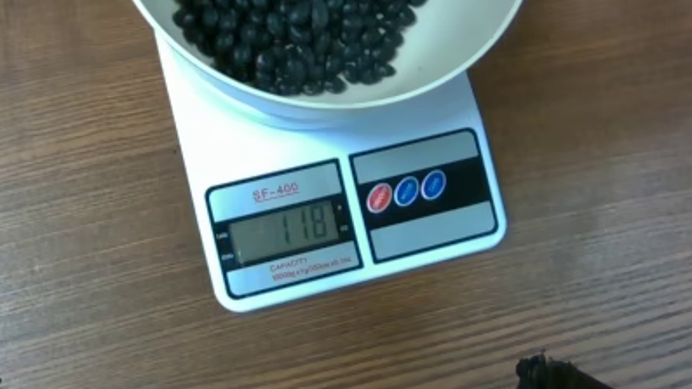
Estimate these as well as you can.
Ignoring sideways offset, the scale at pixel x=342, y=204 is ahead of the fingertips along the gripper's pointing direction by 17.7 cm.
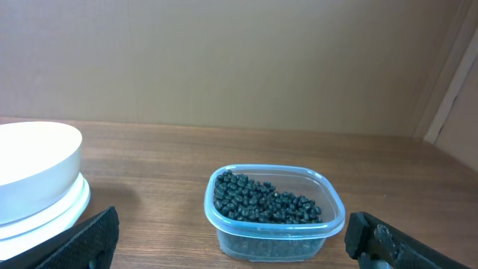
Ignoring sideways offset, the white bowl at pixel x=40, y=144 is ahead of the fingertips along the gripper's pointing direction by 24.5 cm.
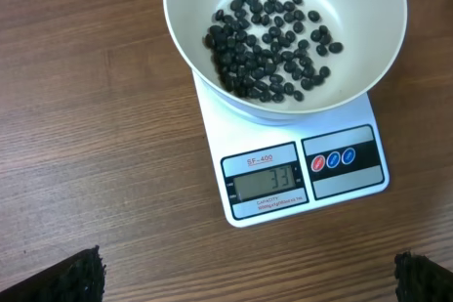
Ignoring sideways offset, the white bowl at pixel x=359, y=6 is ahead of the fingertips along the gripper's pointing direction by 21.7 cm.
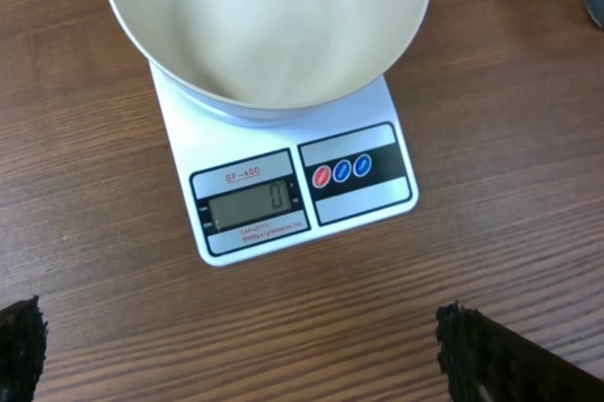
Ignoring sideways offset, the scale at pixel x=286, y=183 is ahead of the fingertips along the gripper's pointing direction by 17.7 cm.
